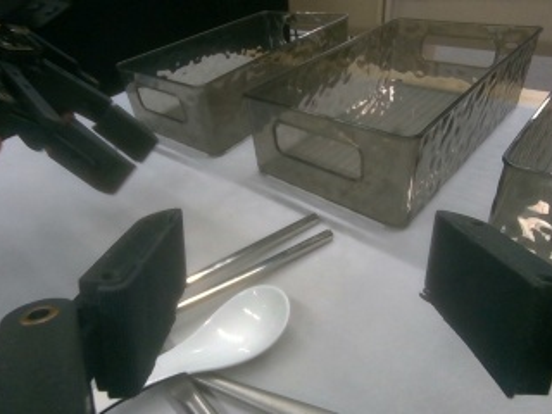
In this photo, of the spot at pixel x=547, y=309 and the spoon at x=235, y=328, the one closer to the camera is the spot at pixel x=547, y=309.
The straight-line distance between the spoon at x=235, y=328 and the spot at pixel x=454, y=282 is 6 inches.
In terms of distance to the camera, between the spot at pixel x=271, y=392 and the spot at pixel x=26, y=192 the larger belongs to the spot at pixel x=26, y=192.
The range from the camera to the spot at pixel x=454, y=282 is 3 inches.
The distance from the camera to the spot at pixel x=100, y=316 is 3 inches.
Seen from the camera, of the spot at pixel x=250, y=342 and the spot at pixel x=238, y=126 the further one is the spot at pixel x=238, y=126.
